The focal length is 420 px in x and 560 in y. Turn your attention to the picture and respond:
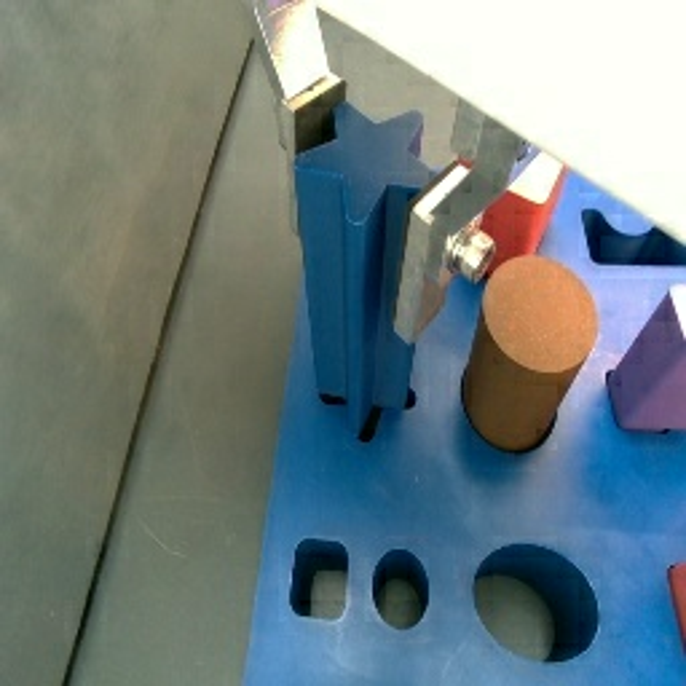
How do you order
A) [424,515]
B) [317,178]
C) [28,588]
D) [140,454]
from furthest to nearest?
[140,454] > [28,588] > [424,515] > [317,178]

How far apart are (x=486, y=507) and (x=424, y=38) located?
0.14 meters

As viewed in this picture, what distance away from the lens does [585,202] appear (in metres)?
0.24

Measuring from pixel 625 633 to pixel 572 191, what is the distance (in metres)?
0.18

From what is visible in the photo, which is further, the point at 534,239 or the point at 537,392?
the point at 534,239

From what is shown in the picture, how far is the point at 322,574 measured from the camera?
21.8 centimetres

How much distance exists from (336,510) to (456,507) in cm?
5.2

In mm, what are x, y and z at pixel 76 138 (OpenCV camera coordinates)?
(-173, -105, 279)

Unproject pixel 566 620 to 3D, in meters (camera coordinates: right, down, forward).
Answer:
(0.103, 0.092, 0.185)

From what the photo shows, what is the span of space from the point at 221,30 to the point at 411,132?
0.35 meters

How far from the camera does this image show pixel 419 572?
180 millimetres

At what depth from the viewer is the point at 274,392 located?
268 millimetres

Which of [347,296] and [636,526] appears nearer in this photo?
[347,296]

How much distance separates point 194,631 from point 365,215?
187 mm

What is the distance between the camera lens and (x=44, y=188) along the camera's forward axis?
0.26 m

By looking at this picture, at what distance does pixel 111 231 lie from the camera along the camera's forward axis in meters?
0.28

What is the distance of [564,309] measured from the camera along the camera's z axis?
0.502 feet

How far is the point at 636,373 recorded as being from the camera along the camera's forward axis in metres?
0.17

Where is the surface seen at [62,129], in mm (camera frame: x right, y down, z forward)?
(-179, -107, 274)

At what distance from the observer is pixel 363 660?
0.16 m

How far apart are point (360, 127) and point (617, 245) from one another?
0.18 meters

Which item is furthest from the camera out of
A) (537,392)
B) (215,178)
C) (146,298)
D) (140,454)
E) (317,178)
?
(215,178)

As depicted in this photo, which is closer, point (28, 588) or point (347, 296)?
point (347, 296)
